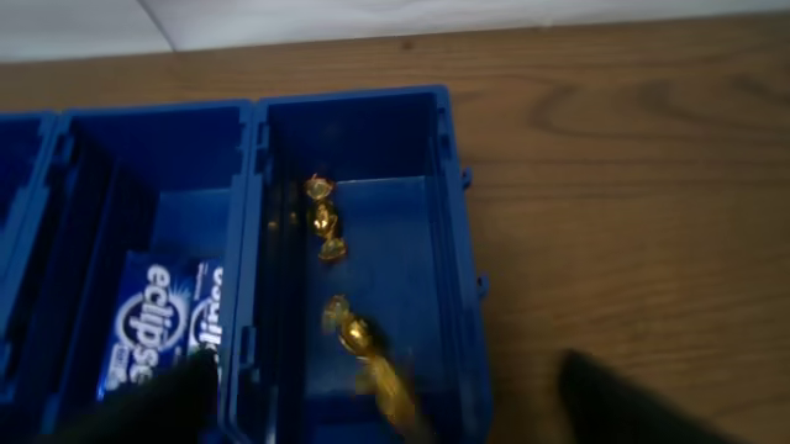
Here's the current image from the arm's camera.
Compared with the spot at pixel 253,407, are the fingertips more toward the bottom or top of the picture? The fingertips are closer to the top edge than the spot at pixel 253,407.
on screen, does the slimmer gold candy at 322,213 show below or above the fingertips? In the camera image, the slimmer gold candy at 322,213 is above the fingertips.
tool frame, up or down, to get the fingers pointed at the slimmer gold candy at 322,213 It's down in the gripper's frame.
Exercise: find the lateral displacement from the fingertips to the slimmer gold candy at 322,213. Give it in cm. About 4.7 cm left, I think.
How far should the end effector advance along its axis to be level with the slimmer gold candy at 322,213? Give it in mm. 155 mm from the fingertips.
